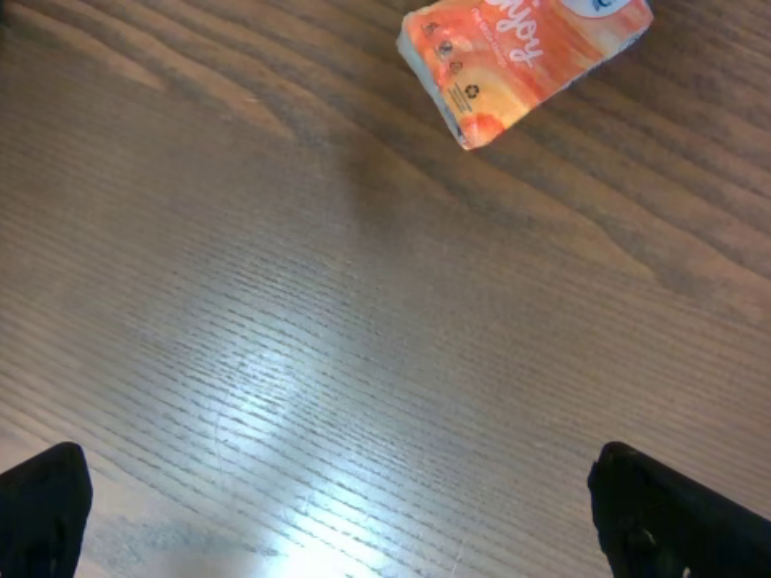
Check whether the orange Kleenex tissue pack lies right of the TCP. (Y/N)
Answer: Y
Up or down, and how much, to bring the fingers in line with the orange Kleenex tissue pack in the wrist camera picture? No need to be exact. Say it as you would aloud.
Answer: up by seven centimetres
Still short of the orange Kleenex tissue pack after the jaws advance 6 centimetres straight ahead? (Y/N)
Answer: Y
